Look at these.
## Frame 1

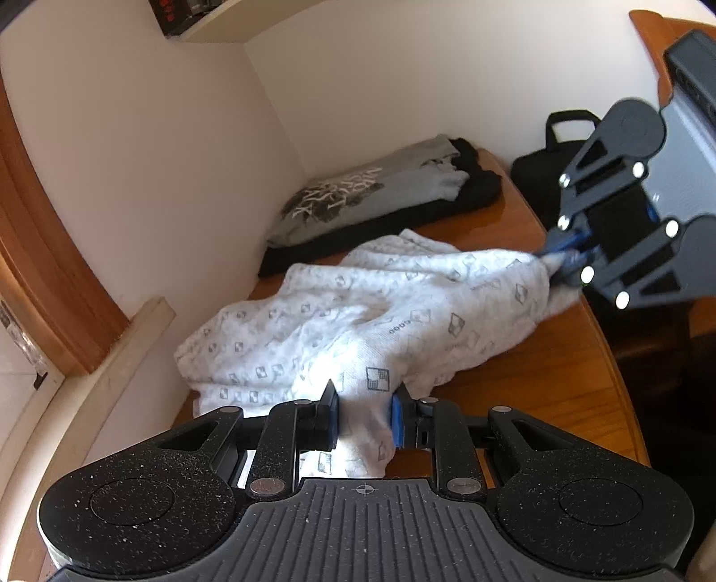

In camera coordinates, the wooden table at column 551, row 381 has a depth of 20.5 centimetres.
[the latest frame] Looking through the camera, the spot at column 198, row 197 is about 44.8 centimetres away.
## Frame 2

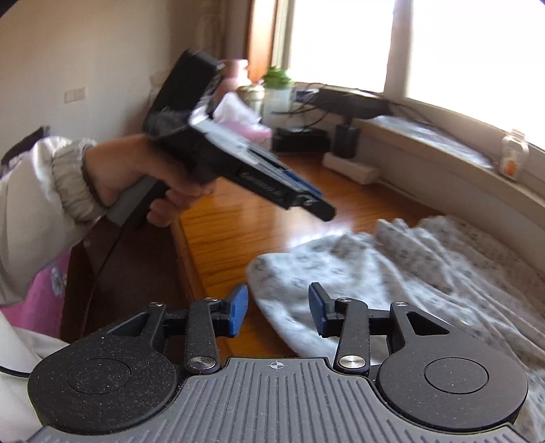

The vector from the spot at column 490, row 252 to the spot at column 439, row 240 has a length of 8.8 centimetres.
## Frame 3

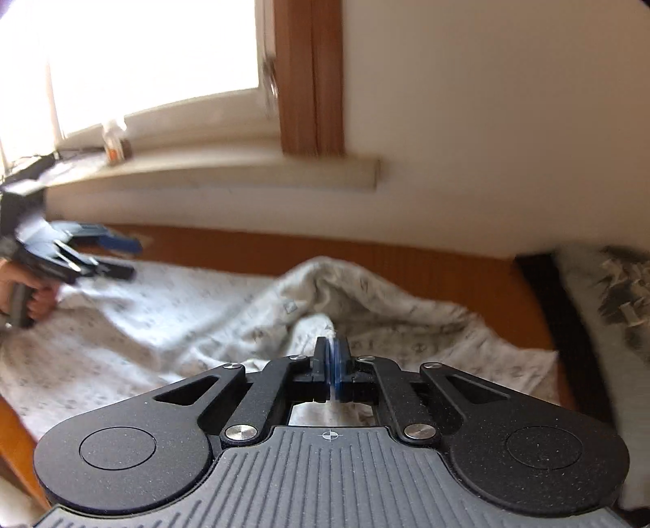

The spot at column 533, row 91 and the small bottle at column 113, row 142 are 60.8 centimetres apart.
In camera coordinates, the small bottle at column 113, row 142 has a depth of 38.0 centimetres.
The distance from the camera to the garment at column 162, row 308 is 26.5 centimetres.
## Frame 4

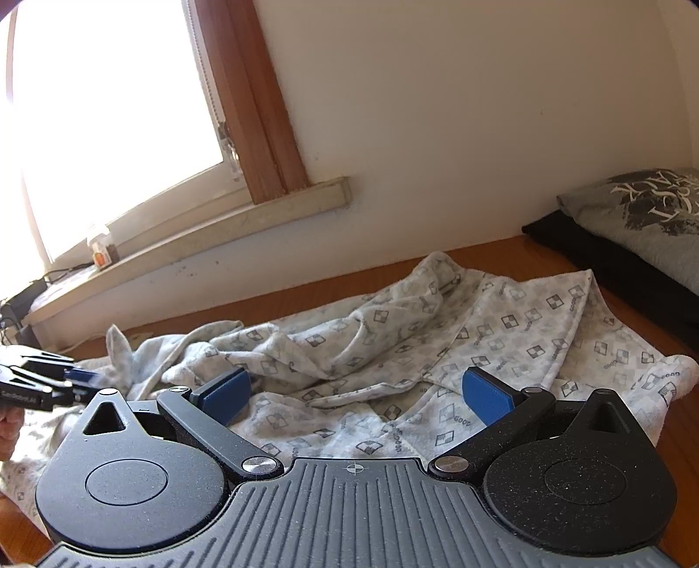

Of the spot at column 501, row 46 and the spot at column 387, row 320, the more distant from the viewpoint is the spot at column 501, row 46.
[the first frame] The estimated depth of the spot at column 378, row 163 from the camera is 67.6 centimetres.
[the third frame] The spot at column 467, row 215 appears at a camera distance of 32.8 centimetres.
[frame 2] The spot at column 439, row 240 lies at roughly 28.7 centimetres from the camera.
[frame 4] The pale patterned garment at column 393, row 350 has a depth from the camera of 21.5 centimetres.
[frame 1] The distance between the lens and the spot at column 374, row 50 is 56.6 centimetres.
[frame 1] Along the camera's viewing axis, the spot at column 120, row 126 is 31.3 centimetres out.
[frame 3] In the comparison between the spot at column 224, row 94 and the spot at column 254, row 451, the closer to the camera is the spot at column 254, row 451.
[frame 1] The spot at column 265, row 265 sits 55.2 centimetres from the camera.
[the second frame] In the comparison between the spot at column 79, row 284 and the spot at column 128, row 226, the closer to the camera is the spot at column 128, row 226.
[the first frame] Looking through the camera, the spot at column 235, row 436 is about 7.9 centimetres away.
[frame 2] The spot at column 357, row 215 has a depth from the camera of 35.3 centimetres.
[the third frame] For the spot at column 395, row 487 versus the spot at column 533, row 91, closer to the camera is the spot at column 395, row 487.
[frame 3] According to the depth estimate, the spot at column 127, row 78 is 39.3 centimetres from the camera.
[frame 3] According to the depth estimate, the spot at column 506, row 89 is 24.0 centimetres from the camera.
